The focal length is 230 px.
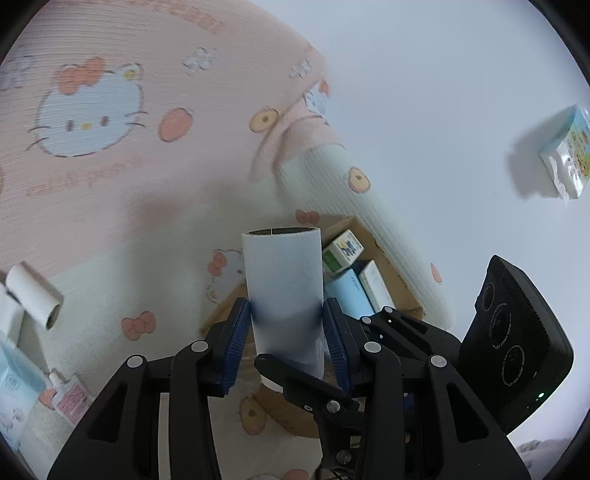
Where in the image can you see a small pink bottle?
(70, 399)

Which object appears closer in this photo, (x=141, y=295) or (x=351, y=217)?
(x=141, y=295)

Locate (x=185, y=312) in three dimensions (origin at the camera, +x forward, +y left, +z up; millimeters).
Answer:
(315, 165, -102)

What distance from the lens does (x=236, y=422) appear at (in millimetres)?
256

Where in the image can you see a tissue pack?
(568, 151)

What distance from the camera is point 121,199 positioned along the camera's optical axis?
0.30 metres

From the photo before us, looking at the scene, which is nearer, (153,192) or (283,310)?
(283,310)

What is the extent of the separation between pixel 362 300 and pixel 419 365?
30.4 centimetres

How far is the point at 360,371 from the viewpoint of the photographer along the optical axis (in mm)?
65

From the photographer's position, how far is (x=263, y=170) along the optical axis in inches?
20.26

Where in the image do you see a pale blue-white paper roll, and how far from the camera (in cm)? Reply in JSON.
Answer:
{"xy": [284, 292], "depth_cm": 10.5}

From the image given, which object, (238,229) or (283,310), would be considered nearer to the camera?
(283,310)

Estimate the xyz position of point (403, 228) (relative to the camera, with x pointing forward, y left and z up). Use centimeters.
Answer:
(42.3, -23.0, 3.7)

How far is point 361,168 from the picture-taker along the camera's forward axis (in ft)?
1.46

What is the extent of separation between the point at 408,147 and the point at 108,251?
65.5 centimetres

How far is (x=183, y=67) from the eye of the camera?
0.782 feet

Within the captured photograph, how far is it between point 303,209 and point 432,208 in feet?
1.03

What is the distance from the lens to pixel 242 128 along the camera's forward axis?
1.418 ft

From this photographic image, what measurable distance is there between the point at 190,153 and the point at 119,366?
0.38 meters

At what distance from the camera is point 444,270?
44.5 cm
